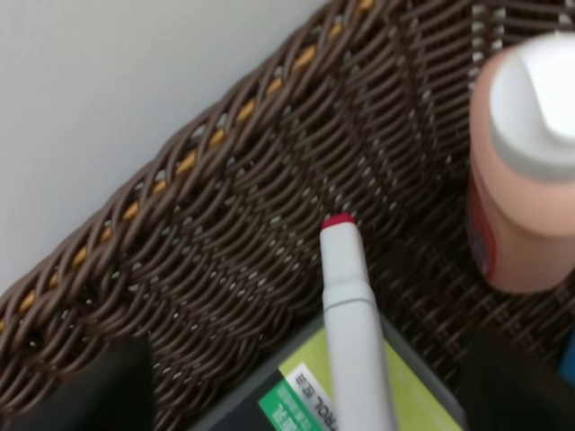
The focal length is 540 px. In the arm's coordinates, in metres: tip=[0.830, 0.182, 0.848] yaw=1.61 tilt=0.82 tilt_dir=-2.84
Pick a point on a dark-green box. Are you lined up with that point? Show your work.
Dark-green box: pixel (310, 395)
Spot straight below the gripper: (329, 364)
Gap right in the picture ≈ -0.013 m
Gap up in the picture ≈ -0.004 m
Picture right, in the arm's axes = (cos(yaw), sin(yaw)) = (cos(1.61), sin(1.61)) = (-0.039, 0.999)
Picture up, in the arm's axes = (-sin(yaw), cos(yaw)) = (-0.999, -0.039)
Move = gap right × picture right + gap up × picture up = -0.013 × (-0.039, 0.999) + (-0.004) × (-0.999, -0.039) = (0.005, -0.013) m
Goal = tip + move = (0.830, 0.182) + (0.005, -0.013) = (0.835, 0.169) m
Length of the move = √(0.005² + (-0.013)²) = 0.014 m
Lined up (within 0.02 m)? 0.014 < 0.02, so yes
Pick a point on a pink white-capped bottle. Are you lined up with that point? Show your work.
Pink white-capped bottle: pixel (521, 162)
Spot straight below the gripper: (329, 364)
Gap right in the picture ≈ 0.049 m
Gap up in the picture ≈ 0.035 m
Picture right, in the arm's axes = (cos(yaw), sin(yaw)) = (cos(1.61), sin(1.61)) = (-0.039, 0.999)
Picture up, in the arm's axes = (-sin(yaw), cos(yaw)) = (-0.999, -0.039)
Move = gap right × picture right + gap up × picture up = 0.049 × (-0.039, 0.999) + 0.035 × (-0.999, -0.039) = (-0.037, 0.048) m
Goal = tip + move = (0.830, 0.182) + (-0.037, 0.048) = (0.793, 0.230) m
Length of the move = √((-0.037)² + 0.048²) = 0.061 m
Lined up (within 0.02 m)? 0.061 ≥ 0.02, so no
